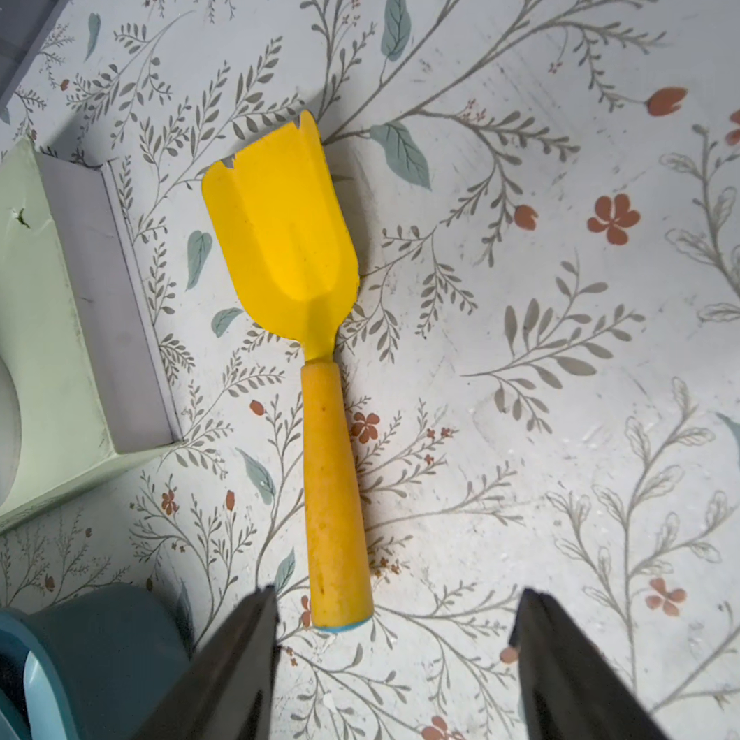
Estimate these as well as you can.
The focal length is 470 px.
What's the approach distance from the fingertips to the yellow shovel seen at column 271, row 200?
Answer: Approx. 6.3 inches
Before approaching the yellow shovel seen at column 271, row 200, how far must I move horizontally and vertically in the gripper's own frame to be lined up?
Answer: Left 2.5 inches, then up 1.9 inches
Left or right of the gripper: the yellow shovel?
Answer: Left
